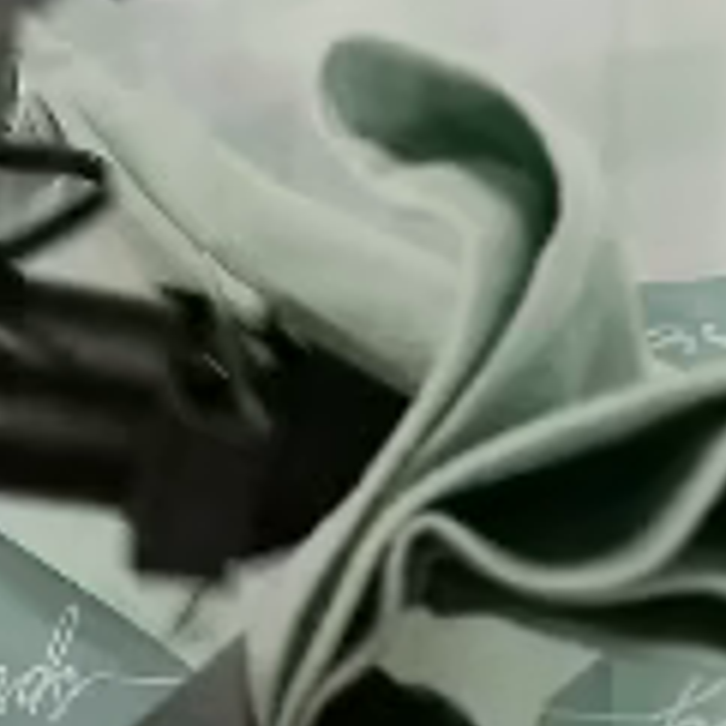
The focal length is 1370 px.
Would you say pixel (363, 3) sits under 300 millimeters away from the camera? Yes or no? No
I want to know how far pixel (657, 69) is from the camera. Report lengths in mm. 452 millimeters
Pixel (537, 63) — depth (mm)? 472 millimeters
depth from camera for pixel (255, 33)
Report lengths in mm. 531 millimeters
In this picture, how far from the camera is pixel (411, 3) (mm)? 500 millimeters
